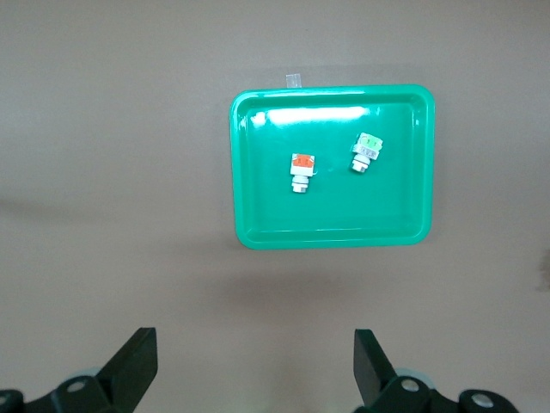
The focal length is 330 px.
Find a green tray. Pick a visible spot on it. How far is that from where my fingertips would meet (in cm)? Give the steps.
Where the fingertips would meet: pixel (256, 336), depth ≈ 16.4 cm
Green tray: pixel (376, 206), depth ≈ 59.0 cm
Ahead = object depth - fingertip depth = 59.0 - 16.4 = 42.6 cm
Right of the fingertips ≈ 18.6 cm
Down from the fingertips ≈ -6.8 cm
Total distance = sqrt(ahead^2 + right^2 + down^2) = sqrt(42.6^2 + 18.6^2 + (-6.8)^2) = 47.0 cm
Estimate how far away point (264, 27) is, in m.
0.547
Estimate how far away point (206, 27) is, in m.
0.548
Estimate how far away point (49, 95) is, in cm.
56.8
